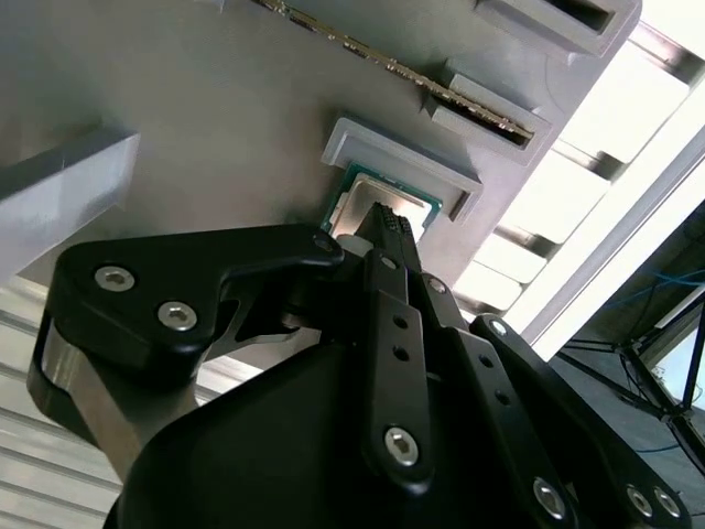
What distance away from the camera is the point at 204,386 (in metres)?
0.240

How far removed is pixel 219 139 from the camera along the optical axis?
0.535 feet

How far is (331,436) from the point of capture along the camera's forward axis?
0.068 meters

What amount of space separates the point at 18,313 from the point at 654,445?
1855mm

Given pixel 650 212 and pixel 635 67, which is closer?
pixel 635 67

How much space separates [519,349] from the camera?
11.2 centimetres

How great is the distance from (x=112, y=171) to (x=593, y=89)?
0.176 meters

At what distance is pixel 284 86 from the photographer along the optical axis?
15.2 cm

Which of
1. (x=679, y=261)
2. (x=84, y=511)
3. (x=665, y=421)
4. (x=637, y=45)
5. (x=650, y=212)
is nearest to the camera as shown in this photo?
(x=637, y=45)

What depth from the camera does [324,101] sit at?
0.154 metres

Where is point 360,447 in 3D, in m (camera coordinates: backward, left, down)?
(-0.062, -0.001, 0.026)

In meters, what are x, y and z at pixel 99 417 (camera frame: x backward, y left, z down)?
(-0.071, 0.041, 0.025)

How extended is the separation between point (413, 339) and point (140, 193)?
13.8cm

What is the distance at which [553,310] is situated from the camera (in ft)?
0.661

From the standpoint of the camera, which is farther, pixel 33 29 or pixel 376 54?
pixel 33 29

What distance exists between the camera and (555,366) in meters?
1.323

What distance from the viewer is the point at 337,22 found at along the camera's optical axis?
141mm

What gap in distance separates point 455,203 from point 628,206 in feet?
0.245

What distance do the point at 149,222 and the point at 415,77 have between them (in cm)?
12.4

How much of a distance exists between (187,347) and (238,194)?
0.113m

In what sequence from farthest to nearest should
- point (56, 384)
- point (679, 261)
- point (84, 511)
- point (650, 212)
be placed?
point (679, 261) > point (84, 511) > point (650, 212) > point (56, 384)

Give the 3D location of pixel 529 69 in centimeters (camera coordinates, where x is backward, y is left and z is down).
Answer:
(-14.5, -6.0, -6.5)

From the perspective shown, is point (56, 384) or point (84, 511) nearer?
point (56, 384)
